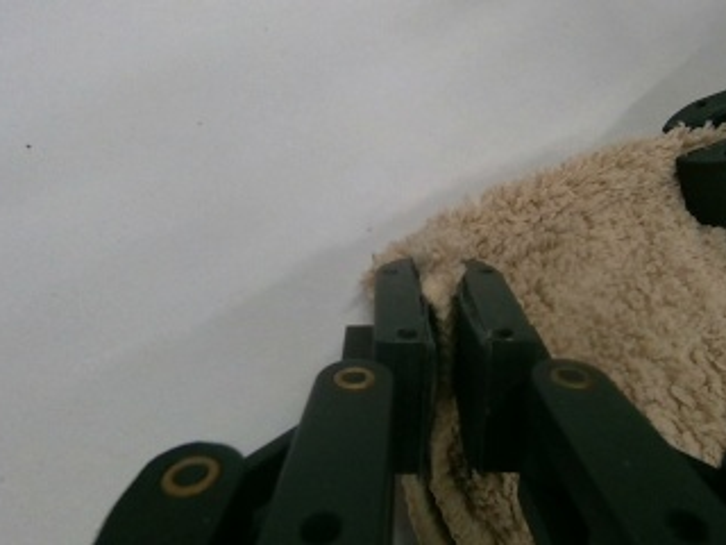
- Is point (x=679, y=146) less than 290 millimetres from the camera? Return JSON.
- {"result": true}
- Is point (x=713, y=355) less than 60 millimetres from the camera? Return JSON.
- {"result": false}
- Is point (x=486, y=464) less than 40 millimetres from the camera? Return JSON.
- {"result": false}
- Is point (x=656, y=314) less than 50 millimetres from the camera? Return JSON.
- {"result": false}
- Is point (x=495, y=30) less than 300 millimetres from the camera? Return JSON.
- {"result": true}
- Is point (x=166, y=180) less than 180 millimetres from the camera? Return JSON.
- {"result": true}
